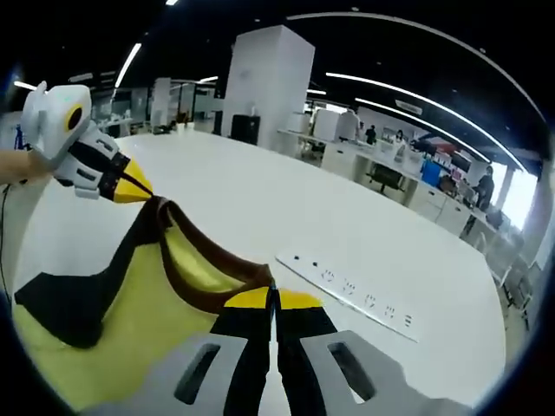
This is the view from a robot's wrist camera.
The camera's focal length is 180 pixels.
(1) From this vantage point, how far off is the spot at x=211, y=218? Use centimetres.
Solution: 36.9
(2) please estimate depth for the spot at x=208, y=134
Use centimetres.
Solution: 125.0
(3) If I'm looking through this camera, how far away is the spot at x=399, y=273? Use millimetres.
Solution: 297
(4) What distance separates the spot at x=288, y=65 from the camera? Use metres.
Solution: 2.234
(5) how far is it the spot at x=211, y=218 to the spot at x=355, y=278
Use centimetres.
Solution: 30.5
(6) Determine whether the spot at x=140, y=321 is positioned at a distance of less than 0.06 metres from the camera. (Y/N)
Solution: N
